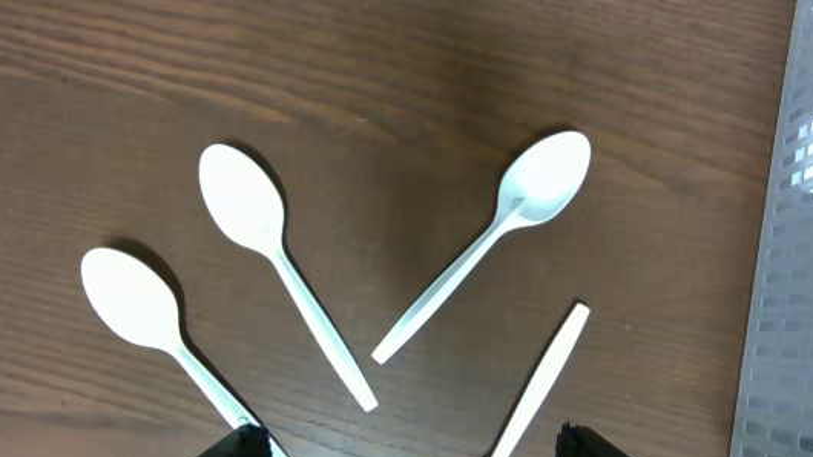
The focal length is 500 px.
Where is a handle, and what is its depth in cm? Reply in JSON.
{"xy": [318, 321], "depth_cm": 27.7}
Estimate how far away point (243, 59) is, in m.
0.295
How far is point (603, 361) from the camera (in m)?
0.278
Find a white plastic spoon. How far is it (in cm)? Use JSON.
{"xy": [243, 200], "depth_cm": 27.4}
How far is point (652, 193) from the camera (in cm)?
28.9
